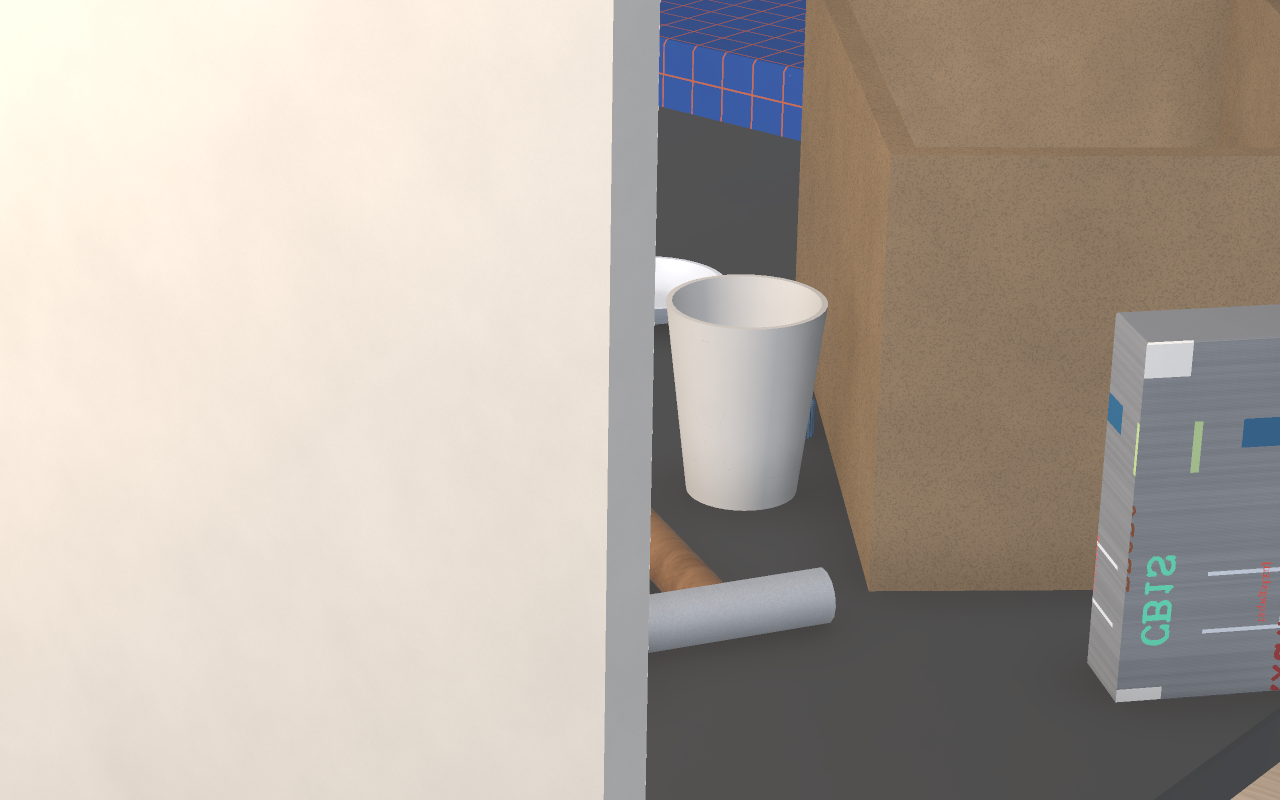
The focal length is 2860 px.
**Question:** From where this photo was taken, how far away is the cup @ (x=744, y=384) (metres)? Format: JSON
**Answer:** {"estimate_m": 1.43}

**Question:** From where this photo was taken, how far away is the spot at pixel (x=1080, y=535) (metres)? Format: JSON
**Answer:** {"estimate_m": 1.38}

**Question:** From where this photo was taken, how far away is the spot at pixel (x=934, y=318) (metres)? Format: JSON
**Answer:** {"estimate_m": 1.33}

**Question:** From where this photo was taken, how far away is the spot at pixel (x=673, y=562) (metres)? Format: JSON
**Answer:** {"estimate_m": 1.35}

**Question:** From where this photo was taken, how far away is the spot at pixel (x=670, y=609) (metres)? Format: JSON
**Answer:** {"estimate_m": 1.31}

**Question:** From where this photo was taken, how far away is the spot at pixel (x=971, y=92) (metres)? Format: JSON
**Answer:** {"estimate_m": 1.67}

